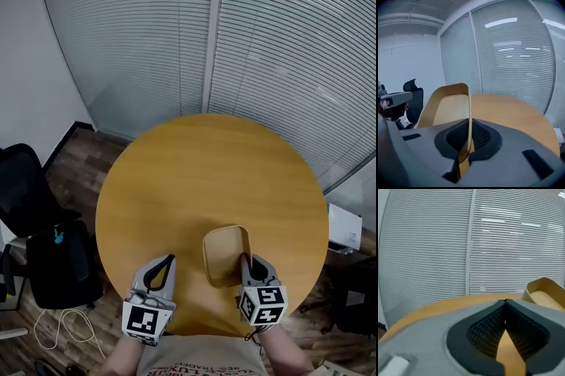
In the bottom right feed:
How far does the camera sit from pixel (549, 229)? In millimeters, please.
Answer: 740 millimeters or so.
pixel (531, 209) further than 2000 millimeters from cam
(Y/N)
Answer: N
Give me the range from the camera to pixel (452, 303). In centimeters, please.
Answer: Pixel (452, 303) sits about 71.8 centimeters away.
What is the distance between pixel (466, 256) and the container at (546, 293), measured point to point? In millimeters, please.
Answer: 801 millimeters
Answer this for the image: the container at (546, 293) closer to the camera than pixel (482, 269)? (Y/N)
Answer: Y
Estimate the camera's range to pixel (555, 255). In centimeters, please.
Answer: About 80.6 centimeters from the camera.
